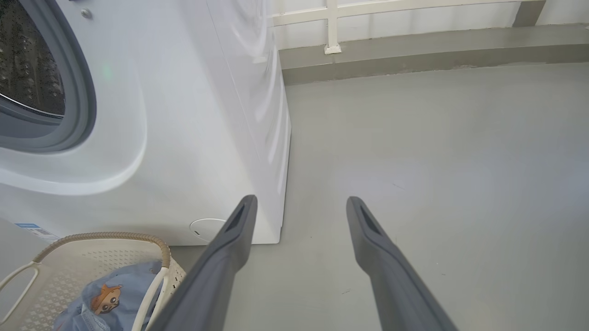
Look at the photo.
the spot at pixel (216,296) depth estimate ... 6.1 cm
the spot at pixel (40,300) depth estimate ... 37.2 cm
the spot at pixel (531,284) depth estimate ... 35.4 cm
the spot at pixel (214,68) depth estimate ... 21.9 cm
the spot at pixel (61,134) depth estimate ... 28.9 cm
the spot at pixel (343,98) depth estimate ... 86.9 cm
